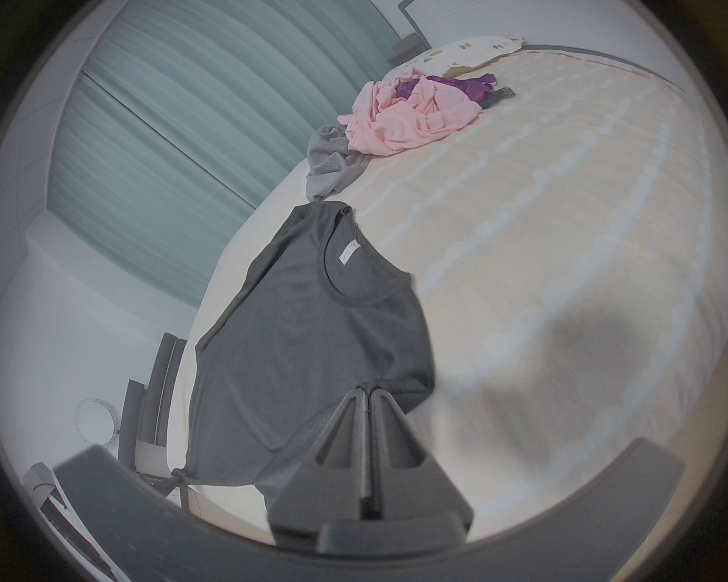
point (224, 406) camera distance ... 10.2 inches.
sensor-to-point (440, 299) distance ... 5.7 inches.
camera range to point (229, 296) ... 20.3 inches.
